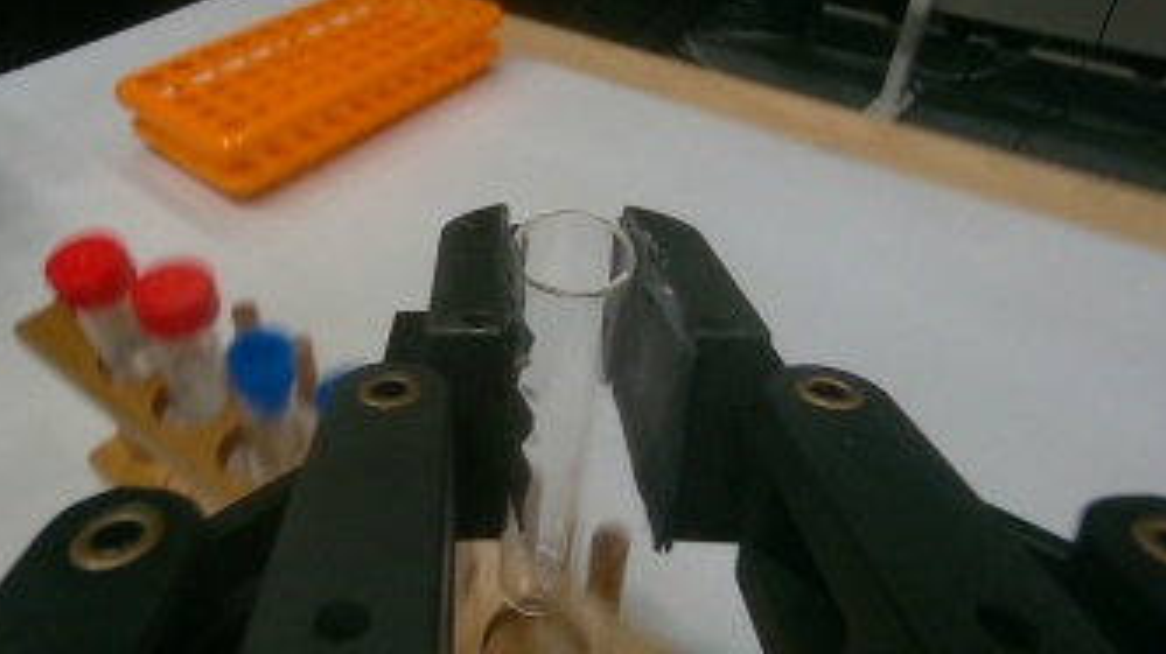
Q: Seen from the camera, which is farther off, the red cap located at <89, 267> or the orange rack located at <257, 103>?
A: orange rack
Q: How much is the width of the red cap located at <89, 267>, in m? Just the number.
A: 0.021
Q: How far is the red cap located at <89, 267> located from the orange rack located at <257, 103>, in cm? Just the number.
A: 26.4
